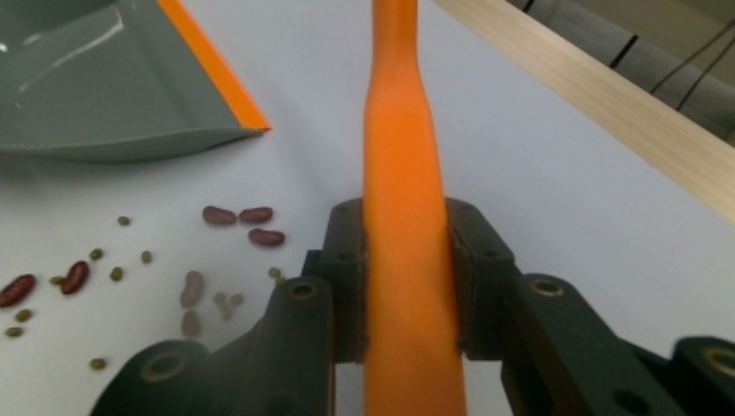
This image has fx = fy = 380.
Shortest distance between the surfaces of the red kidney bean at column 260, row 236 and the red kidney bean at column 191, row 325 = 0.039 metres
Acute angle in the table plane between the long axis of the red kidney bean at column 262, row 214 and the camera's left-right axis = 2°
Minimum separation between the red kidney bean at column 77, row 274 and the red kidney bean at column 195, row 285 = 0.042 metres
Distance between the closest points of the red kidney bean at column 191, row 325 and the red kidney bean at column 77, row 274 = 0.047 metres
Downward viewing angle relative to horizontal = 56°
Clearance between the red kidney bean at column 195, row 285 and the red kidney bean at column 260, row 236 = 0.027 metres
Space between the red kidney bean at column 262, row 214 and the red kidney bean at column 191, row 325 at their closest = 0.047 metres
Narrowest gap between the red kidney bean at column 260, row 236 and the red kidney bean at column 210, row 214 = 0.011 metres
